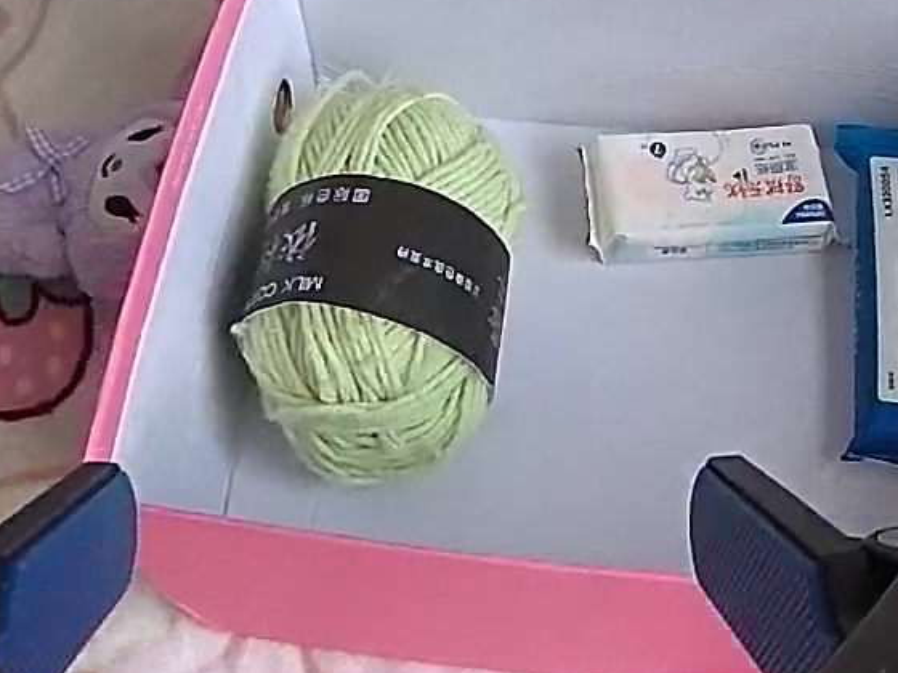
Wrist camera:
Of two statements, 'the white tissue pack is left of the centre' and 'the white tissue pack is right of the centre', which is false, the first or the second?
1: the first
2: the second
1

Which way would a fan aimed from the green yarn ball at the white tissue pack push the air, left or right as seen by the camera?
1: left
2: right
2

